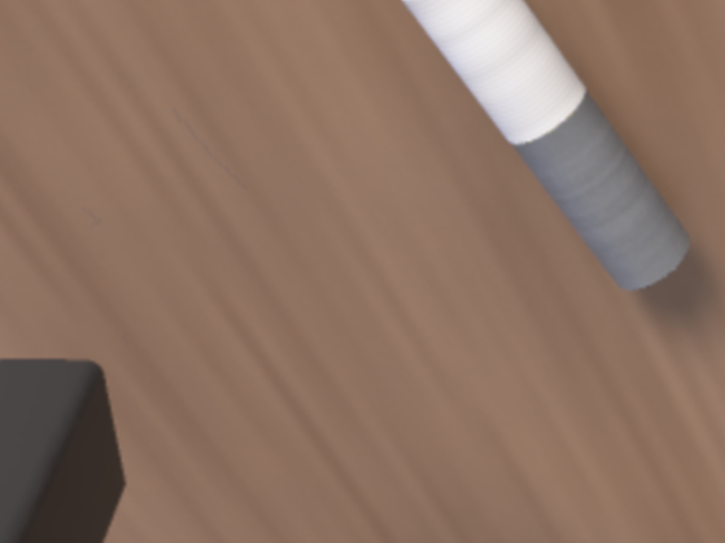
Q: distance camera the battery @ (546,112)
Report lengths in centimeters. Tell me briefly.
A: Roughly 14.0 cm.
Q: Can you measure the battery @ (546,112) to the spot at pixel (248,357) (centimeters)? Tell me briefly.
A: Roughly 5.6 cm in a straight line.
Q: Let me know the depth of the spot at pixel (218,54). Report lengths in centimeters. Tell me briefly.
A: The spot at pixel (218,54) sits about 15.2 cm away.
